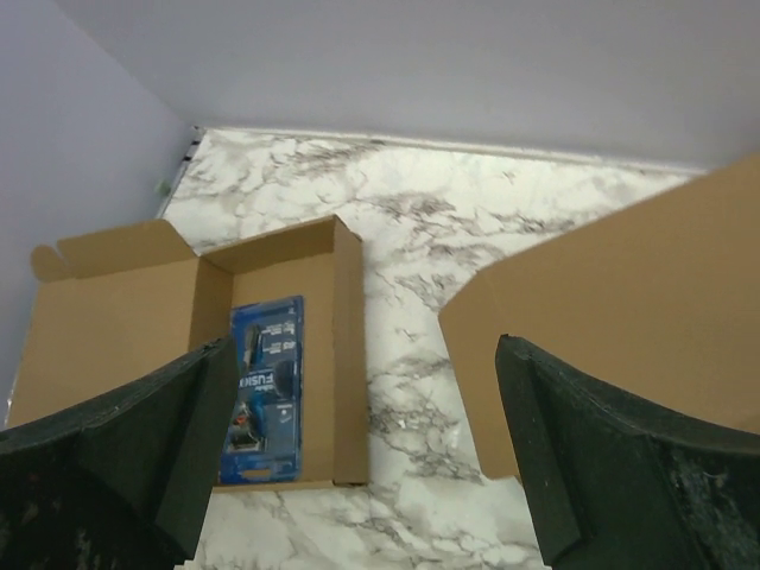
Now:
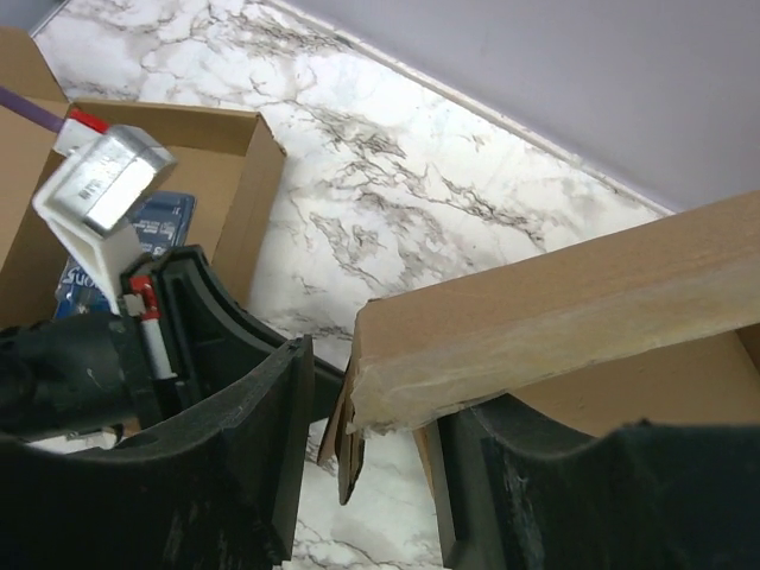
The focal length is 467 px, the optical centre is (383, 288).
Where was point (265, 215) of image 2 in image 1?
[360, 290]
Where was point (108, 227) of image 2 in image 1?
moved
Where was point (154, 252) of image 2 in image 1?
[284, 347]
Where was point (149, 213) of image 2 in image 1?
[271, 319]
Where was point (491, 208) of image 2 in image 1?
[539, 222]
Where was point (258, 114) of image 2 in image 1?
[334, 215]
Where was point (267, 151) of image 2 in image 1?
[348, 241]
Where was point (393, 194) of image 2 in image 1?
[455, 240]
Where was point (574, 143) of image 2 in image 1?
[590, 147]
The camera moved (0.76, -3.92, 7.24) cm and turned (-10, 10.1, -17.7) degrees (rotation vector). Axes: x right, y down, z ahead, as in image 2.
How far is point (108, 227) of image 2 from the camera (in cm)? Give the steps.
Same point in image 1: it moved, so can't triangulate
Depth by eye ≈ 18.8 cm
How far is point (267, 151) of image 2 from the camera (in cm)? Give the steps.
Same point in image 1: (348, 241)
Lens distortion: small
Corrected for the turn = (348, 241) rotated by (10, -10.1, 17.7) degrees = (292, 133)
Disparity in x = 292 − 267 = 25 px
Pixels from centre = 292 − 383 = -91 px
Depth = (focal length × move right − pixels from centre × move ahead) / disparity = (467 × 0.76 − (-91) × 7.24) / 25 = (354.92 − (-658.84)) / 25 = 1013.76 / 25 = 40.6 cm
